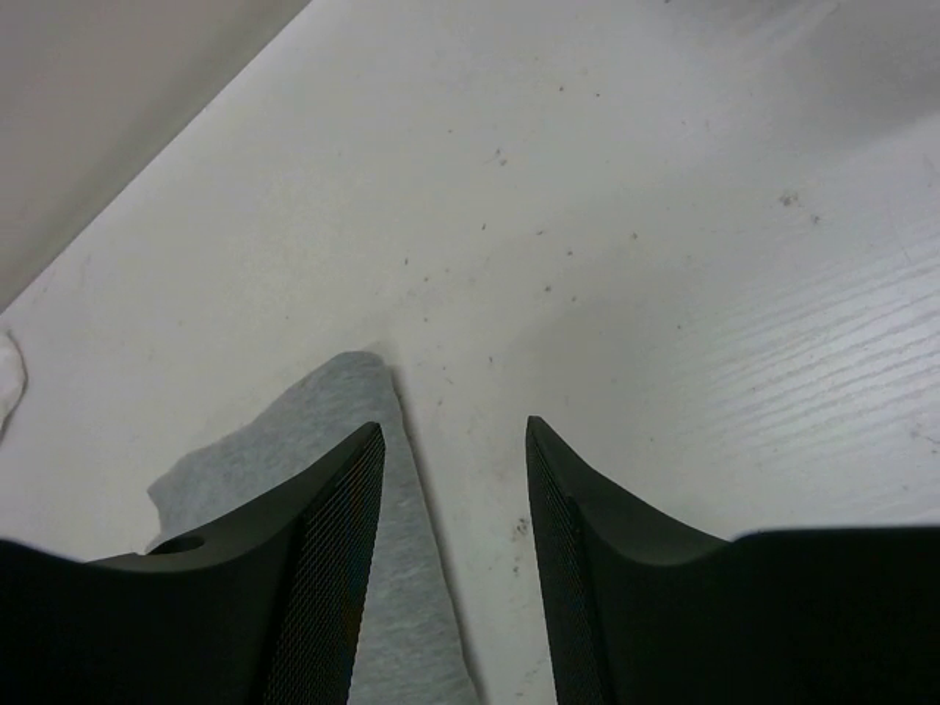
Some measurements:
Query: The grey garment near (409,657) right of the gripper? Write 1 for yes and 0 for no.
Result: 0
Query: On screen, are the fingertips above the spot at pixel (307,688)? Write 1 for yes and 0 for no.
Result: 1
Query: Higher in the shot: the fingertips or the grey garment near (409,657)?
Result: the fingertips
